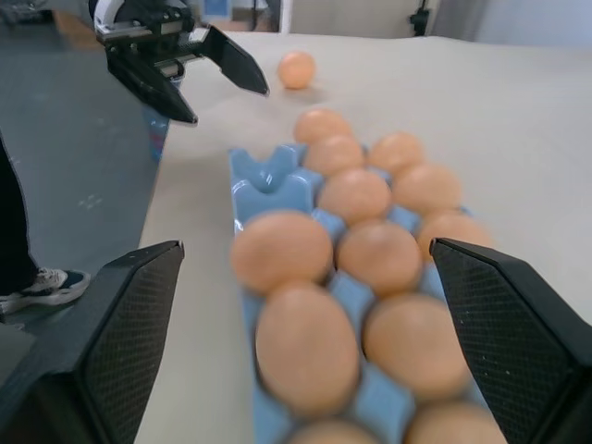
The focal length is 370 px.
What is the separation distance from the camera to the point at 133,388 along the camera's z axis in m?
0.069

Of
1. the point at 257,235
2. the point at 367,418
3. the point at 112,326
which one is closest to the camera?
the point at 112,326

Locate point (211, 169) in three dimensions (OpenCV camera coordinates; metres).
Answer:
(-0.066, -0.042, 0.304)

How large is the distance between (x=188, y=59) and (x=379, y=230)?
21.8cm

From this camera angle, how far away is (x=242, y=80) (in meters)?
0.310

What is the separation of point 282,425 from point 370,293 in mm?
69

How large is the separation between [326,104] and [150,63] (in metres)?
0.229

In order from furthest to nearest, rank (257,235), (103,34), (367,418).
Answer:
(103,34) → (257,235) → (367,418)

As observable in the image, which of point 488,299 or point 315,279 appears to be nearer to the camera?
point 488,299

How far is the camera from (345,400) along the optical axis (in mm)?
140

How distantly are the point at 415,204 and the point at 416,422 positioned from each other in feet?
0.414

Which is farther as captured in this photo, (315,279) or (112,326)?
(315,279)

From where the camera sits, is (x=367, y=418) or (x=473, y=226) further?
(x=473, y=226)

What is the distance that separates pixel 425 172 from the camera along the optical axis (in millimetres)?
233

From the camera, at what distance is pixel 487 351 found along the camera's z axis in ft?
0.250

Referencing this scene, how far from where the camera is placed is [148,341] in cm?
7.6

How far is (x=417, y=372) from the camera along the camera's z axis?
0.142 metres

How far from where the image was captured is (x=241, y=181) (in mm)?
233

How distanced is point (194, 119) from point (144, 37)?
6.8cm

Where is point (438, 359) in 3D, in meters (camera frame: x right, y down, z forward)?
(0.058, 0.054, 0.141)

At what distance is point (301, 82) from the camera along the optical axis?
0.437m

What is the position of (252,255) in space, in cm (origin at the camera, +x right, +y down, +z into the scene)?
(-1.7, 1.6, 16.9)

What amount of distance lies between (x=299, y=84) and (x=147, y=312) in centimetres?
40.7
